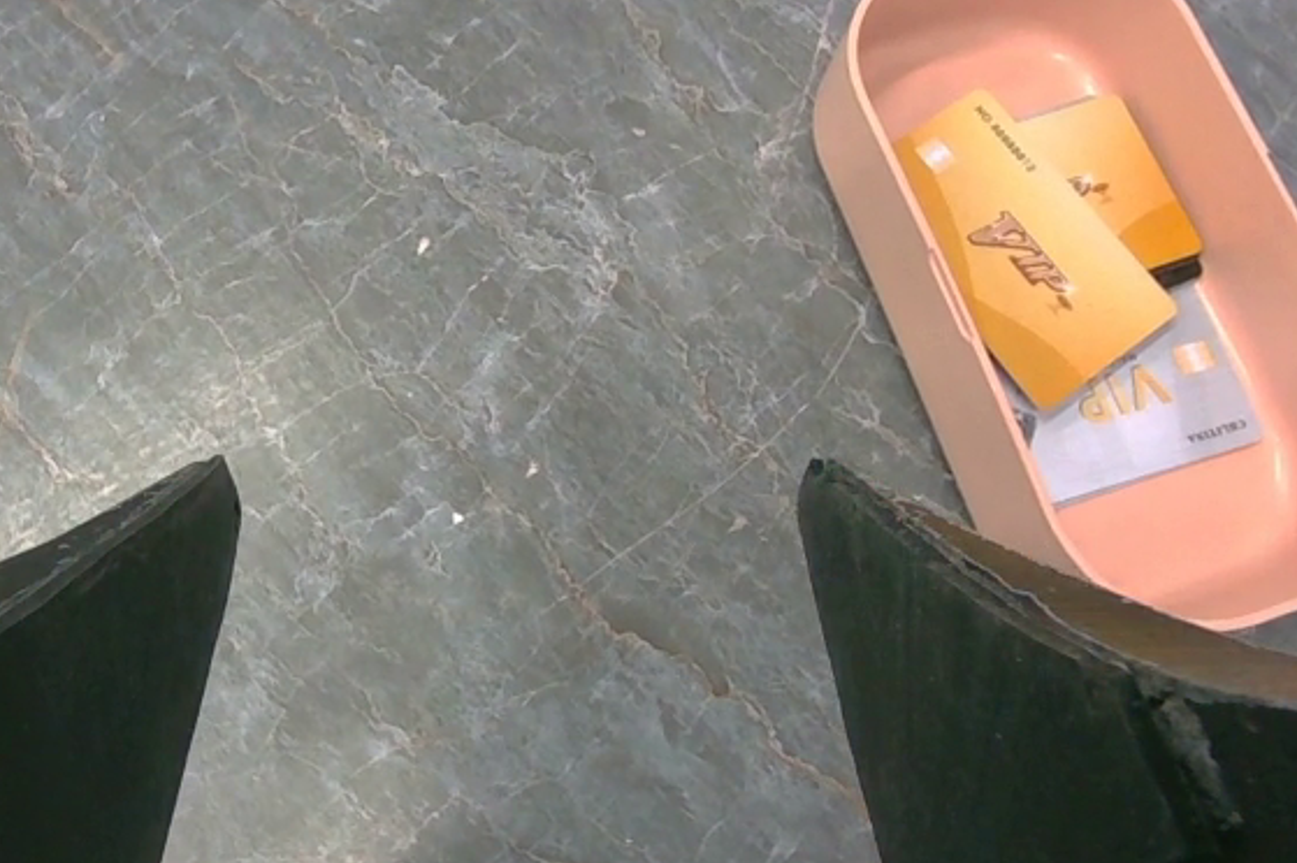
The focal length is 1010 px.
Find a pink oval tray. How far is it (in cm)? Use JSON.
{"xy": [1040, 17], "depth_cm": 30.3}
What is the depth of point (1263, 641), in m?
0.27
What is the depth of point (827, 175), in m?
0.29
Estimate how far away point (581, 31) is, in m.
0.32
